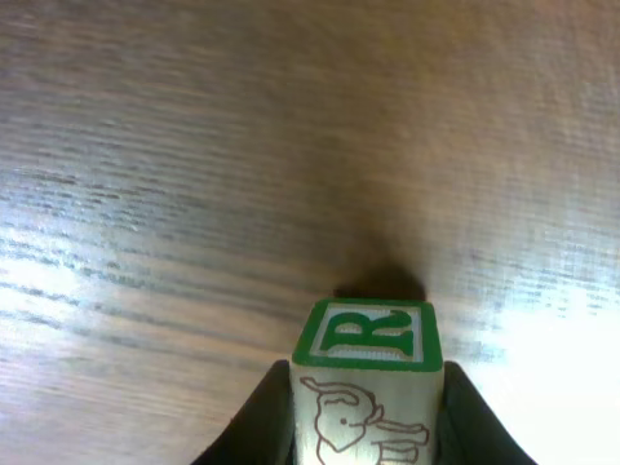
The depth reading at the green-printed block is 8.9 centimeters.
